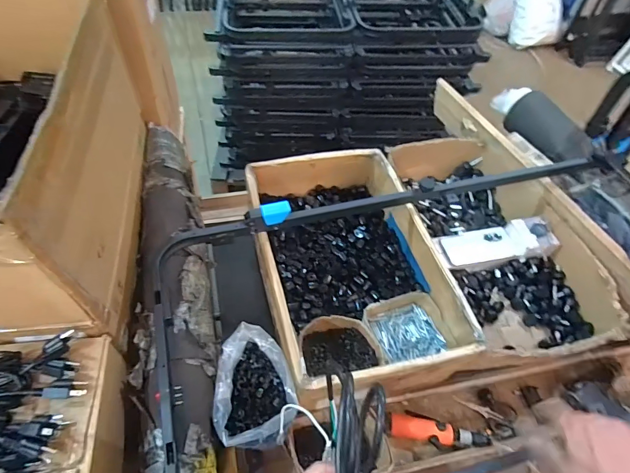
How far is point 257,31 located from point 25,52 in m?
0.905

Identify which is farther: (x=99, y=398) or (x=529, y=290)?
(x=529, y=290)

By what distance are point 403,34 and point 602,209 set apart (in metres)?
0.989

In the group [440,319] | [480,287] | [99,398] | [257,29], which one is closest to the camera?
[99,398]

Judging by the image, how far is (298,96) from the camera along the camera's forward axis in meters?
1.620

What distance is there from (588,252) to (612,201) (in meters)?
0.153

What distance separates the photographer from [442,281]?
797 millimetres

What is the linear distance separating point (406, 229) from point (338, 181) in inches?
8.91

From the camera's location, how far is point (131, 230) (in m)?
0.703

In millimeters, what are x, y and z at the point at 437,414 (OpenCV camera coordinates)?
(249, 366, 828)

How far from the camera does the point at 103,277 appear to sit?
55.1 cm

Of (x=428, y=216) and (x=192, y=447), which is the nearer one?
(x=192, y=447)

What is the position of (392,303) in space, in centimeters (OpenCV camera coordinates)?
(16.3, 14.3, 84.4)

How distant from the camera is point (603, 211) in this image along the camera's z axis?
927 millimetres

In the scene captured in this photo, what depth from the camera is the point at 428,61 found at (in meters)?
1.596

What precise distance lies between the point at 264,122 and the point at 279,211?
108.8cm

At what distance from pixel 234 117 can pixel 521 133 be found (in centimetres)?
111.4

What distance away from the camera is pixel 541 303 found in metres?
0.934

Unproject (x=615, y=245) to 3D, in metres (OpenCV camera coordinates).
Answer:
(0.624, 0.018, 0.871)

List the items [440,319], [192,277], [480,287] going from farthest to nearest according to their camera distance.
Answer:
[480,287] → [440,319] → [192,277]

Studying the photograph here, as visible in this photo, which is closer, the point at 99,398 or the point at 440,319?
the point at 99,398

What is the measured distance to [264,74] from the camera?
1.517m

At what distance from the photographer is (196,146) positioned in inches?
85.10
